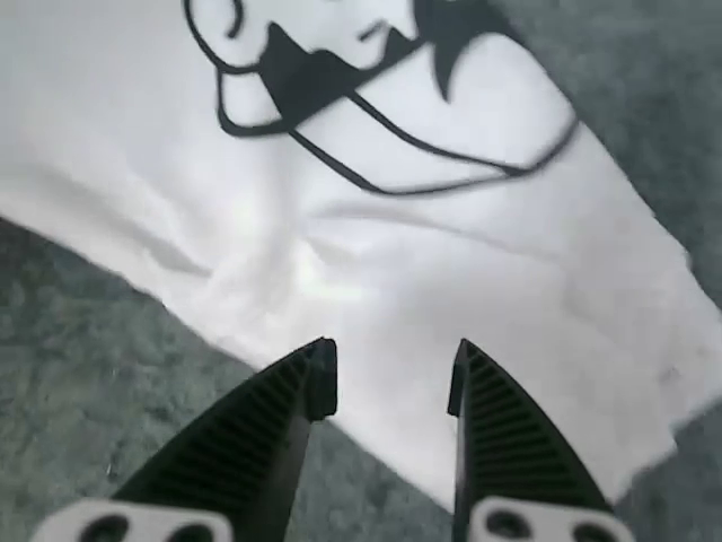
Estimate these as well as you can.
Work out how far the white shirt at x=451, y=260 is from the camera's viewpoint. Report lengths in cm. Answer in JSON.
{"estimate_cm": 17.6}
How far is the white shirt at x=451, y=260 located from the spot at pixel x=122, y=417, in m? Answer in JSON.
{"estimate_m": 0.127}
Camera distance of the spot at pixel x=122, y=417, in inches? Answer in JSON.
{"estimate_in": 7.0}
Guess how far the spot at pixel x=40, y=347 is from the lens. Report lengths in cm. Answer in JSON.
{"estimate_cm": 16.8}
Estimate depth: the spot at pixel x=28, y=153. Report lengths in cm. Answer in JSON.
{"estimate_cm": 15.3}
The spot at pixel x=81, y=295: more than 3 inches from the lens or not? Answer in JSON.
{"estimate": true}
